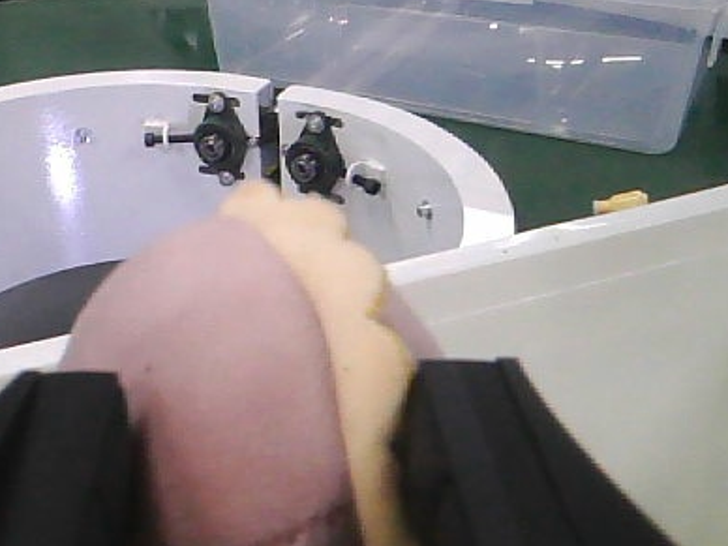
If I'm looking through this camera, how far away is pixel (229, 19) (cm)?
106.7 centimeters

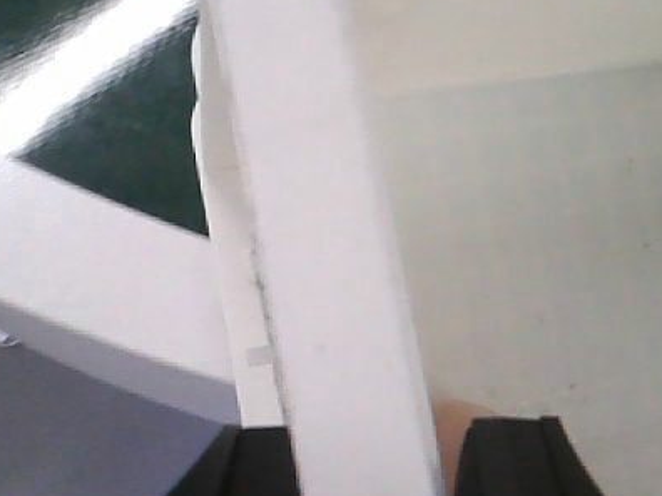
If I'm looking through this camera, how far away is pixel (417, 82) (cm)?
31.9 centimeters

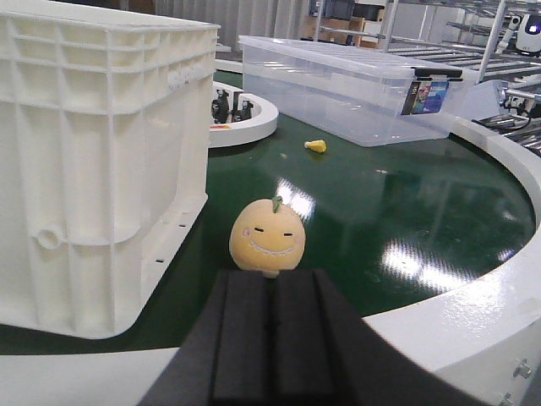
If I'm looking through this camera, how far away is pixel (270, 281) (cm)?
10.9 centimeters

